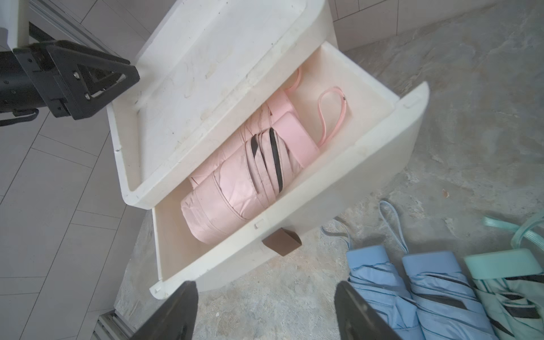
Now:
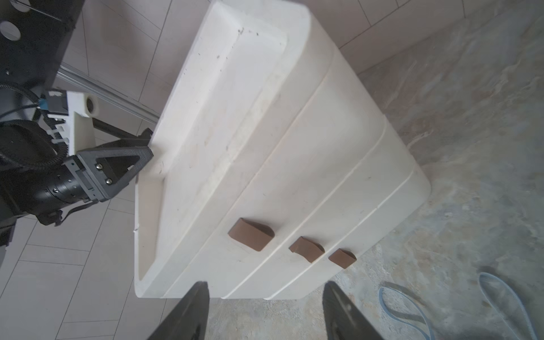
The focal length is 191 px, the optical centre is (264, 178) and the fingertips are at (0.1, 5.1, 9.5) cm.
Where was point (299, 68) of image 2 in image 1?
[312, 28]
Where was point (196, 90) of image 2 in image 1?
[190, 25]
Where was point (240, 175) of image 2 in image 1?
[254, 100]
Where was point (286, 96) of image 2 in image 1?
[300, 46]
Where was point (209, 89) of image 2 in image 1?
[203, 29]
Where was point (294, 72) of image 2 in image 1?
[308, 30]
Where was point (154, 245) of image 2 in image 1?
[139, 166]
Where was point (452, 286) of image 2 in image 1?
[365, 212]
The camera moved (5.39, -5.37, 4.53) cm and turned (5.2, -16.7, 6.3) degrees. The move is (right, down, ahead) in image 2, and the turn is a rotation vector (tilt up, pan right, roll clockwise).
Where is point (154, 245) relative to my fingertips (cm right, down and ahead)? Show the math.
In image 1: (139, 166)
Lens distortion: small
Corrected for the turn = (139, 166) rotated by (-5.2, 16.7, -6.3) degrees = (208, 193)
Shift in x = 208 − 154 = 54 px
Pixels from centre = 208 − 264 = -56 px
Depth = (focal length × move right − pixels from centre × move ahead) / shift = (191 × 5.39 − (-56) × 4.53) / 54 = (1029.49 − (-253.68)) / 54 = 1283.17 / 54 = 23.8 cm
Right of the camera ≈ -13.7 cm
Down from the camera ≈ 7.7 cm
Offset = (right, down, depth) − fingertips = (-13.7, 7.7, 23.8) − (0.1, 5.1, 9.5) = (-13.8, 2.6, 14.3) cm
Would closing now pinch that exact spot? no
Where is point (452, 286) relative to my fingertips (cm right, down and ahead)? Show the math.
In image 1: (365, 212)
Lens distortion: small
Corrected for the turn = (365, 212) rotated by (-5.2, 16.7, -6.3) degrees = (461, 223)
Shift in y = 223 − 286 = -63 px
Pixels from centre = 223 − 178 = 45 px
Depth = (focal length × move down − pixels from centre × move ahead) / shift = (191 × (-5.37) − 45 × 4.53) / (-63) = (-1025.67 − 203.85) / (-63) = -1229.52 / (-63) = 19.5 cm
Right of the camera ≈ 19.5 cm
Down from the camera ≈ 10.3 cm
Offset = (right, down, depth) − fingertips = (19.5, 10.3, 19.5) − (0.1, 5.1, 9.5) = (19.4, 5.2, 10.0) cm
Would closing now pinch that exact spot? no
